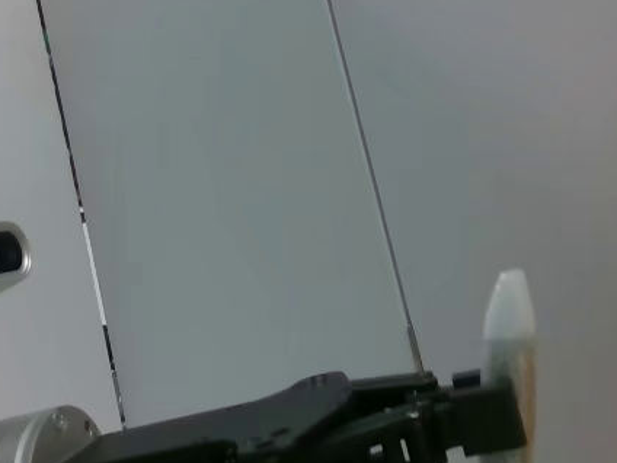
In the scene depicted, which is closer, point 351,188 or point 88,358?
point 351,188

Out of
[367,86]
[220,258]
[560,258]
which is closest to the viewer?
[560,258]

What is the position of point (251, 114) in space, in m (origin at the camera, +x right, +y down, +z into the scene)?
(-0.048, -0.099, 0.737)

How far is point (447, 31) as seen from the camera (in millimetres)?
593

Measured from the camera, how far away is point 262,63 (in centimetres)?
72.0

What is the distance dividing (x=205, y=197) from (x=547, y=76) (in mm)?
348

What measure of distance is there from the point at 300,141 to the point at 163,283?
235mm

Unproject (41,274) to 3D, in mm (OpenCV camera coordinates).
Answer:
(-272, 44, 898)

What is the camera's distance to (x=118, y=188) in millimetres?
886

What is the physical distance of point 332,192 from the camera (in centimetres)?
68.3

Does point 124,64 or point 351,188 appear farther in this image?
point 124,64

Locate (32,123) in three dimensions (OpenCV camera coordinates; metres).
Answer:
(-0.290, -0.114, 0.920)

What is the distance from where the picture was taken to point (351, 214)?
26.49 inches

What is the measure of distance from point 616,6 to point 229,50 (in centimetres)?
33.9

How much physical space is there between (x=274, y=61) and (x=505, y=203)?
0.236m

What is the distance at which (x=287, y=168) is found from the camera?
2.342 ft

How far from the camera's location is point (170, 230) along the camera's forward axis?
0.834m

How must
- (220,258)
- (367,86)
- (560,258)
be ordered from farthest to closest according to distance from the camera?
(220,258) > (367,86) > (560,258)

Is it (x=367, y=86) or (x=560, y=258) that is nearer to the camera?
(x=560, y=258)

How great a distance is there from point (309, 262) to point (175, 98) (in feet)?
0.704

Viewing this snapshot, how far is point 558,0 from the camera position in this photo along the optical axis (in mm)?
537

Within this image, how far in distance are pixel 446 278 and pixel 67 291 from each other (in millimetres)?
453

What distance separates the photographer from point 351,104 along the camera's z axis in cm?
65.9
